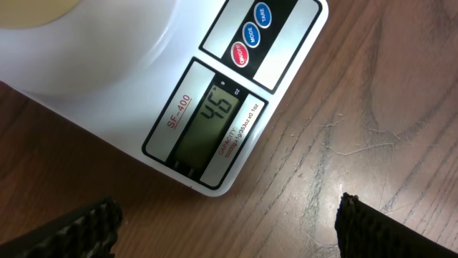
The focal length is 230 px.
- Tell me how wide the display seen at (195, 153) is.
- 0.8 in
